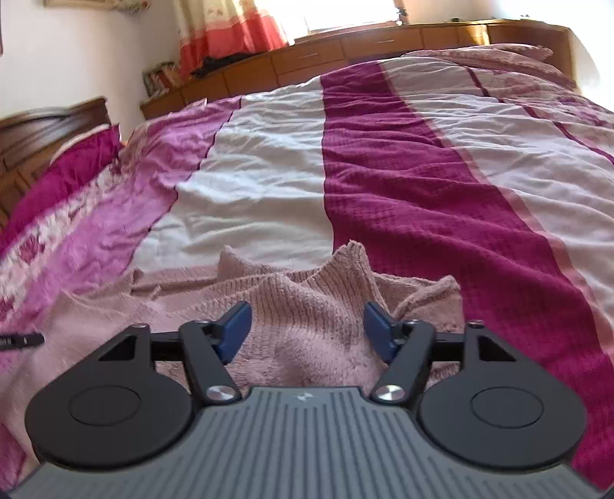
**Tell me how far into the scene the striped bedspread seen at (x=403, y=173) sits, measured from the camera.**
12.3 in.

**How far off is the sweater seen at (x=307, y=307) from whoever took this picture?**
7.0 in.

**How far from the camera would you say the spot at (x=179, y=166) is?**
24.9 in.

